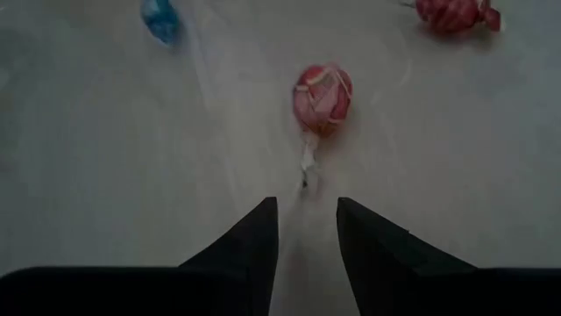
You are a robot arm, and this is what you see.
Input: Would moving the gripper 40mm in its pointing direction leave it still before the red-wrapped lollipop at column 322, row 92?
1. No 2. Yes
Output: 1. No
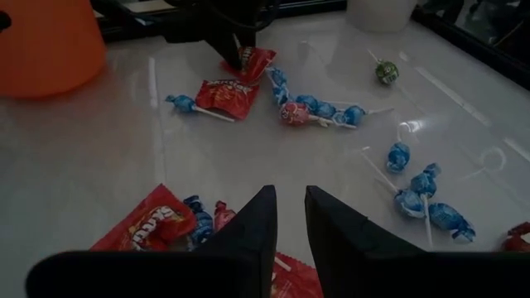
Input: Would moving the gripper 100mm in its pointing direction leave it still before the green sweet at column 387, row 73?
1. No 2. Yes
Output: 2. Yes
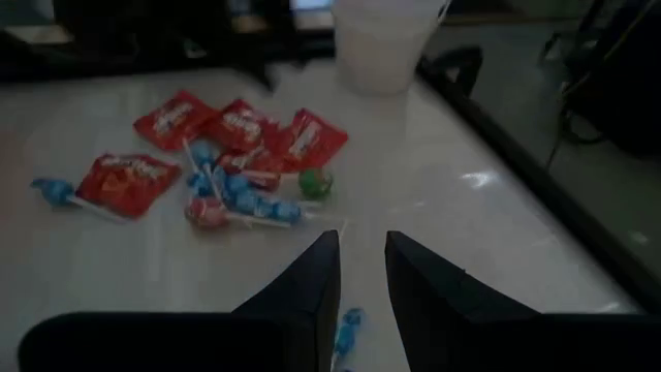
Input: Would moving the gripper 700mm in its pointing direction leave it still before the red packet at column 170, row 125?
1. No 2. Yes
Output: 1. No
